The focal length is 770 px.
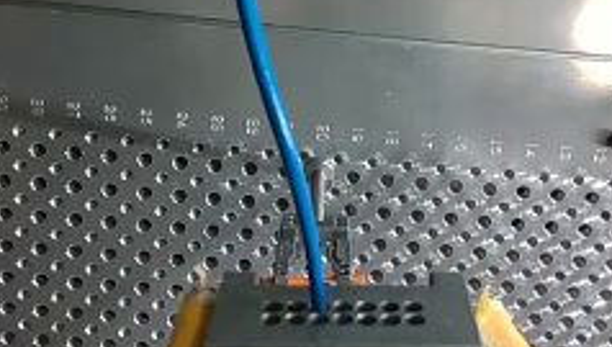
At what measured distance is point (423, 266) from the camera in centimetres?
46.1

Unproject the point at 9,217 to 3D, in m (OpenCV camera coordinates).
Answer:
(-0.174, 0.026, 0.461)

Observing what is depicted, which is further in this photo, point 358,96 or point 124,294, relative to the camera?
point 124,294

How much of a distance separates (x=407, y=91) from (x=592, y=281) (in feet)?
0.54

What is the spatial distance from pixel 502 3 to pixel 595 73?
6.6 cm

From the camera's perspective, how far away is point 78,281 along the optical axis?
472 mm

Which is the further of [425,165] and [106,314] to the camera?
[106,314]

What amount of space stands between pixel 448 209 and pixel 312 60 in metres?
0.12

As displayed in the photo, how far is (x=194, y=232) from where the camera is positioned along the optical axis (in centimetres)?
45.8

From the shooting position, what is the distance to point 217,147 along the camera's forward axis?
0.45m

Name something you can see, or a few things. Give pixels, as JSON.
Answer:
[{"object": "clip", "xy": [338, 242]}]

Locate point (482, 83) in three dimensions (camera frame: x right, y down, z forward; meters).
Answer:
(0.098, -0.050, 0.432)

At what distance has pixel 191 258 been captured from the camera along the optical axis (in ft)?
1.51

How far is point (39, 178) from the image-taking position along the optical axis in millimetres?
454

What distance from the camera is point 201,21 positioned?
1.413 ft

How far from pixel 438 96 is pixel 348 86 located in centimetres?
5.1

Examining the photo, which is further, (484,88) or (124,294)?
(124,294)

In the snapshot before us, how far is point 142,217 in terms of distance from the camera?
456mm
